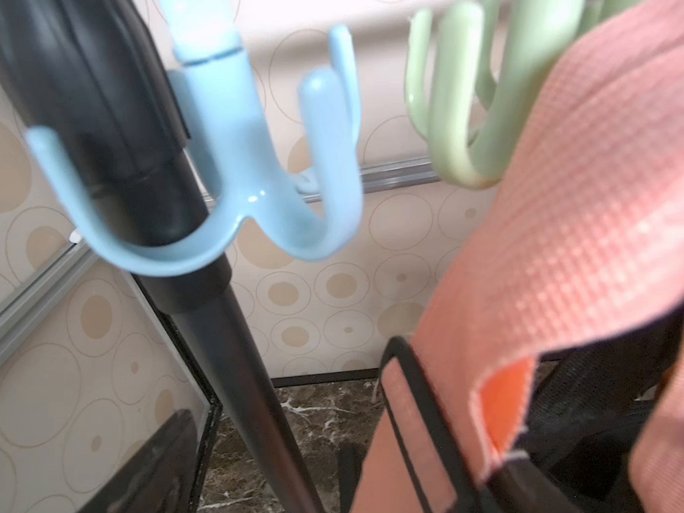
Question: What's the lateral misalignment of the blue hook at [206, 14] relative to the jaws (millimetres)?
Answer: left: 24

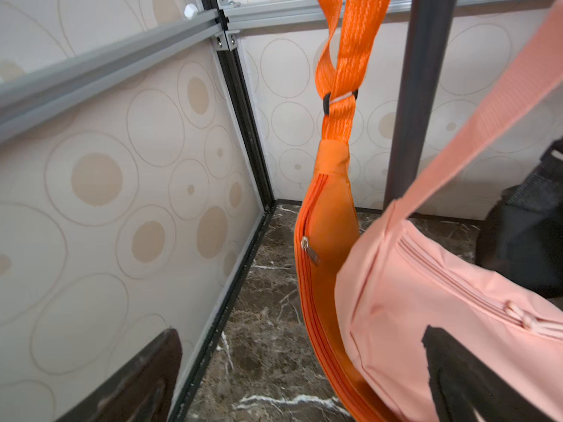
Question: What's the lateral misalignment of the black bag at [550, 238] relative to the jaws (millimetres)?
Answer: right: 223

